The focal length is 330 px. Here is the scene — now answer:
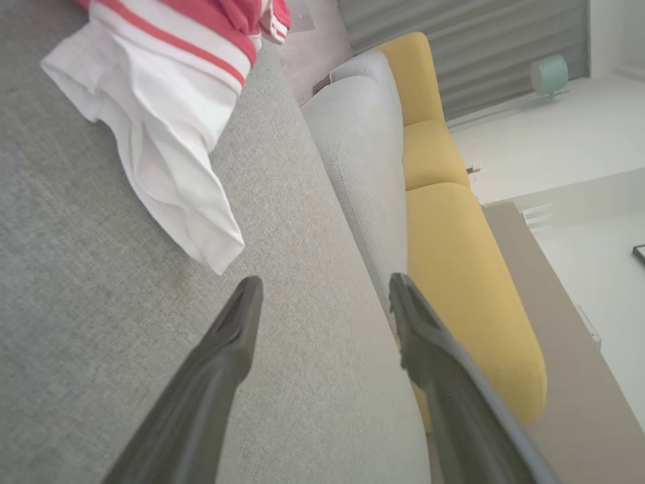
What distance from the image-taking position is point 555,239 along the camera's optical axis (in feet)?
6.673

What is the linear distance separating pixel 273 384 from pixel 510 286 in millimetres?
1056

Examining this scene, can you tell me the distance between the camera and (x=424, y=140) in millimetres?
2304

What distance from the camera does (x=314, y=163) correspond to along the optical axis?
0.380 metres

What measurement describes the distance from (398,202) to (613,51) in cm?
365.7

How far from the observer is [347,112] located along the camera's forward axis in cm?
89.7

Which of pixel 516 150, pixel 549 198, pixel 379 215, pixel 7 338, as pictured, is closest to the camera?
pixel 7 338

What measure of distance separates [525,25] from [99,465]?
417.1 centimetres

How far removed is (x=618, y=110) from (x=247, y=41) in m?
3.434

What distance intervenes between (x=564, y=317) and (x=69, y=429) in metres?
1.457

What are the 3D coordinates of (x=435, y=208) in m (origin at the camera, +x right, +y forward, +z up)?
(0.519, 1.521, 0.156)

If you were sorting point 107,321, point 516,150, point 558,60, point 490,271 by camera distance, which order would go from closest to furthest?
point 107,321 < point 490,271 < point 516,150 < point 558,60

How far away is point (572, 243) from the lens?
1957mm

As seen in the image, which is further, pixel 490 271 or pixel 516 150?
pixel 516 150

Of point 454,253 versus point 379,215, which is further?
point 454,253

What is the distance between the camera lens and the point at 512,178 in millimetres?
2142

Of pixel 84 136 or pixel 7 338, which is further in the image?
pixel 84 136

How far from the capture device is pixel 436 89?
2769mm

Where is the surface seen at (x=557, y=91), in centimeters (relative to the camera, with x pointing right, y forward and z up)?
(226.4, 313.4, 145.8)

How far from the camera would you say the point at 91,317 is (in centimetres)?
12.0

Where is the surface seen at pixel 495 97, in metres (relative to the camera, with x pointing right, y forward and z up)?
(1.820, 3.464, 1.526)

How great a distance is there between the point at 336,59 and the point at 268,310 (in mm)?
2738

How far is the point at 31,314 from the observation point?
4.07 inches
